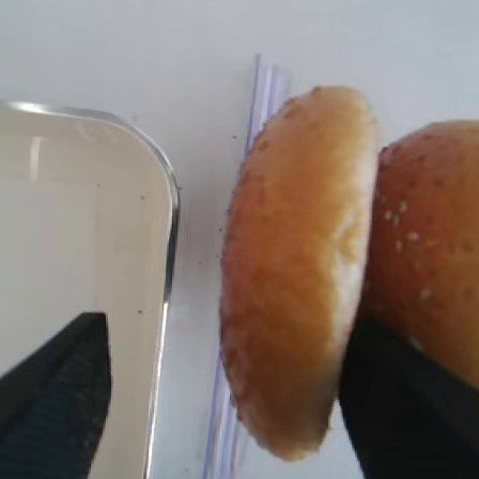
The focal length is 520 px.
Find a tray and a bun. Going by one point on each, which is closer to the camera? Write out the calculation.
Tray: at (30, 214), depth ≈ 19.0 cm
Bun: at (294, 256), depth ≈ 9.7 cm
Depths: 9.7 < 19.0
Closer to the camera: bun
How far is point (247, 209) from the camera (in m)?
0.109
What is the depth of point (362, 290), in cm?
12.3
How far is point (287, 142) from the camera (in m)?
0.108
